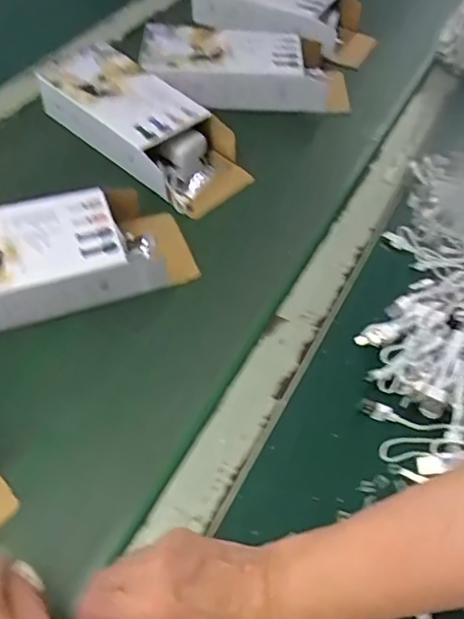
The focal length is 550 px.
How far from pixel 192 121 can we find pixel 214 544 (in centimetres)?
42.2

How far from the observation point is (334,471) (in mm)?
401

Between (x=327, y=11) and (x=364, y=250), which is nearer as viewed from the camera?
(x=364, y=250)

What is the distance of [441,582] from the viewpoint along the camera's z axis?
0.873 ft

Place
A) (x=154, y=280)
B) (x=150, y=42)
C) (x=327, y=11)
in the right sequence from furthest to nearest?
(x=327, y=11) > (x=150, y=42) > (x=154, y=280)

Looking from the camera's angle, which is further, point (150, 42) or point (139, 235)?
point (150, 42)

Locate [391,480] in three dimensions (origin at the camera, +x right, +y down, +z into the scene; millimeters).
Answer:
(114, 123, 394)

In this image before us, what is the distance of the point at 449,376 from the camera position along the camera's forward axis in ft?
1.377

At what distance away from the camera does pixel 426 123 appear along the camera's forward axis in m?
0.683

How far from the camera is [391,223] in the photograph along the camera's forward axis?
55.4 cm

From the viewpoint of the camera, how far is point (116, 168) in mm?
610

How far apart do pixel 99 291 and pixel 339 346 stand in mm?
211

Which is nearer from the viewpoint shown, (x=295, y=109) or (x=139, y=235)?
(x=139, y=235)

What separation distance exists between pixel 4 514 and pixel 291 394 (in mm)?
225

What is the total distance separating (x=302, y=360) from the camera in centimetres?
46.1

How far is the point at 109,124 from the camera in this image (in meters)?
0.565

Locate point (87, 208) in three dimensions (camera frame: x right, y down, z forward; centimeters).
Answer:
(-12.8, -8.9, 49.5)

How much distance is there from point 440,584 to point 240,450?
176mm

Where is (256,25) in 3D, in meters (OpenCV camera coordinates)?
(0.034, -0.390, 0.768)

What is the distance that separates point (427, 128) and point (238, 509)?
523mm

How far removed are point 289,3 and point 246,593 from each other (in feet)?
2.384

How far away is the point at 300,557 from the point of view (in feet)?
1.006

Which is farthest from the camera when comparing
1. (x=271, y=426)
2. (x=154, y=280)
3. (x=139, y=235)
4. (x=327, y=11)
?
(x=327, y=11)
